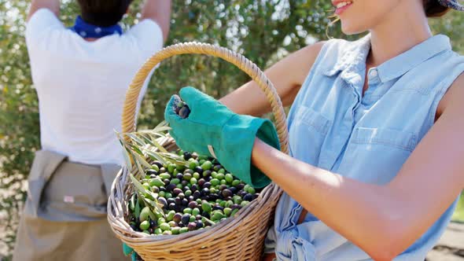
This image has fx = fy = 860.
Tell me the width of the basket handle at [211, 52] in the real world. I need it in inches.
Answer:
11.8 inches
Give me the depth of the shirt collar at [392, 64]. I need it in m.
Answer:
1.863 meters
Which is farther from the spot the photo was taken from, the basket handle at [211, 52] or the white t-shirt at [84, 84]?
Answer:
the white t-shirt
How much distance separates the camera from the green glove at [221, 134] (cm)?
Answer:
170.0 centimeters
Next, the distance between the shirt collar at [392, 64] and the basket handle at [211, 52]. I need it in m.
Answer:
0.392 meters
